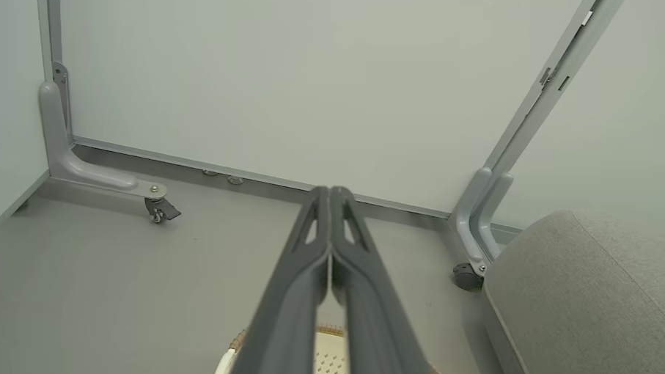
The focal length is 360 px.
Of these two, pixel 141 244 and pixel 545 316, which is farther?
pixel 141 244

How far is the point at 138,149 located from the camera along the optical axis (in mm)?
781

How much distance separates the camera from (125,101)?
716 mm

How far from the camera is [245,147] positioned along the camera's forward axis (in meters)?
0.81

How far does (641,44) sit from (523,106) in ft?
0.87

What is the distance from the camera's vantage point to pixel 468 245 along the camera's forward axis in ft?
2.94

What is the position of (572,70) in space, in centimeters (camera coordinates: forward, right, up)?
(78.0, 52.0, 25.2)

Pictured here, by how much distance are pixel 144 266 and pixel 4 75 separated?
36.9 centimetres

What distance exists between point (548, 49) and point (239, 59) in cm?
63.5

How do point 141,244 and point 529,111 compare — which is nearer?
point 141,244

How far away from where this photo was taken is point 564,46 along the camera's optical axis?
75.0cm

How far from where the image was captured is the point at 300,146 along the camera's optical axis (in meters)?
0.82

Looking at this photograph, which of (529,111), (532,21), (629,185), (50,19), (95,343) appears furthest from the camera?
(629,185)

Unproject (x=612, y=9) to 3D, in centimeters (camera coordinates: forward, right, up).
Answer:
(71.6, 56.7, 35.8)

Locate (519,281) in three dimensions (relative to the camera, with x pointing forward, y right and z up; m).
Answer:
(0.637, 0.326, -0.166)

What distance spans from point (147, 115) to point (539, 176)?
94.8cm

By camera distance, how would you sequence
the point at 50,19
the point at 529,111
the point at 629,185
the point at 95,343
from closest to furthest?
1. the point at 95,343
2. the point at 50,19
3. the point at 529,111
4. the point at 629,185

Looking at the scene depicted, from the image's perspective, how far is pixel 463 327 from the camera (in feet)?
2.51

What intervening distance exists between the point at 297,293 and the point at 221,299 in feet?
2.07

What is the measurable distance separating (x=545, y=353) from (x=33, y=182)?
0.88 meters

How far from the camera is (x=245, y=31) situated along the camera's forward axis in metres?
0.67

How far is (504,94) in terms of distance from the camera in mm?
798

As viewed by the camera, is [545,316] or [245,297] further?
[245,297]
